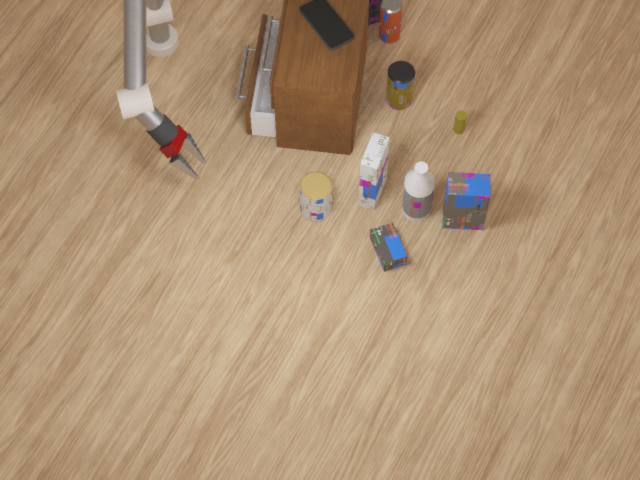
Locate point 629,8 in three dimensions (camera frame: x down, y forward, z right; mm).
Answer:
(-584, 3559, 781)

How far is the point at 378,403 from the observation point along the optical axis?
10.086 ft

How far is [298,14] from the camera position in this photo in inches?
127.13

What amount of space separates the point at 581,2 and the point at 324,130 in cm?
79.2

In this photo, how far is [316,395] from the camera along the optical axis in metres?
3.083

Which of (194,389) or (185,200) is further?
(185,200)

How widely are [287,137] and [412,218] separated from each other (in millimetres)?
354

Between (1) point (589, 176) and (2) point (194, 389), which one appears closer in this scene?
(2) point (194, 389)

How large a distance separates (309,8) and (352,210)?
47.6 cm

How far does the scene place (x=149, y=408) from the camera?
10.073 feet

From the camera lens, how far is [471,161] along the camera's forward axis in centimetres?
335.5

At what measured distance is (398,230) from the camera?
327.0 cm

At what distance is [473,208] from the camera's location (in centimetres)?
317.9

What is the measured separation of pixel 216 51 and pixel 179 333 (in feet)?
2.507

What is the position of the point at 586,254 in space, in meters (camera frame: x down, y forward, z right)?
(0.033, 3.240, 0.612)

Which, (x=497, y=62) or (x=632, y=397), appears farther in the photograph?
(x=497, y=62)

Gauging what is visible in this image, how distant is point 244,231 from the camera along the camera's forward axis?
10.728 feet
